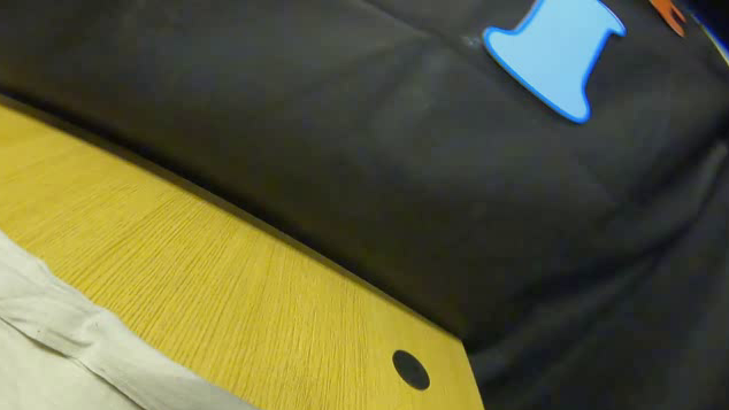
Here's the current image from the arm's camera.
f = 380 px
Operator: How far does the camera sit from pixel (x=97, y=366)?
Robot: roughly 12.2 centimetres
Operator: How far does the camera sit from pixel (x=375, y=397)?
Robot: roughly 26.4 centimetres
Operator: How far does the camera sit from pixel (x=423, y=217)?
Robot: roughly 41.3 centimetres
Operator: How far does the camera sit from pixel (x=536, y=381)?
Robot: roughly 60.7 centimetres
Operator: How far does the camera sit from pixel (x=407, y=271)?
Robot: roughly 45.3 centimetres
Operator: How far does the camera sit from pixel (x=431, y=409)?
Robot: roughly 30.5 centimetres
